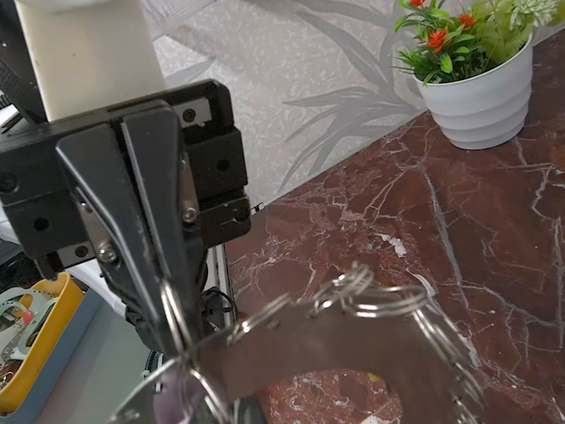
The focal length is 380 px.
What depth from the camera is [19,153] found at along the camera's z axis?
125mm

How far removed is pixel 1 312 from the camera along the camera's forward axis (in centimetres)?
69.3

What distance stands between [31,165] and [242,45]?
1.862 ft

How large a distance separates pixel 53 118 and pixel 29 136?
0.048 ft

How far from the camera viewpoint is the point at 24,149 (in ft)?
0.411

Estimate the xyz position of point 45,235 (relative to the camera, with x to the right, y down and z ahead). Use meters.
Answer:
(-0.101, 0.009, 0.148)

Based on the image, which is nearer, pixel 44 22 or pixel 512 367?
pixel 44 22

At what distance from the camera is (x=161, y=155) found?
126 millimetres

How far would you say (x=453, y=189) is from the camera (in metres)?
0.538

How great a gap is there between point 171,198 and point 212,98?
6.8cm

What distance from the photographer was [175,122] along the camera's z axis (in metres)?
0.136

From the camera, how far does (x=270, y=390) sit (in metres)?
0.451

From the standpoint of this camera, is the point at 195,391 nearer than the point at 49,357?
Yes

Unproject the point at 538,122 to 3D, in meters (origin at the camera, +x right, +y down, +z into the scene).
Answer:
(0.328, -0.111, 0.554)

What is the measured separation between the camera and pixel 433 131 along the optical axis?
636 millimetres

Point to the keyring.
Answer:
(310, 352)

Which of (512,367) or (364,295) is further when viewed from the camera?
(512,367)

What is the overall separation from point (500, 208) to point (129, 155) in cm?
46.9
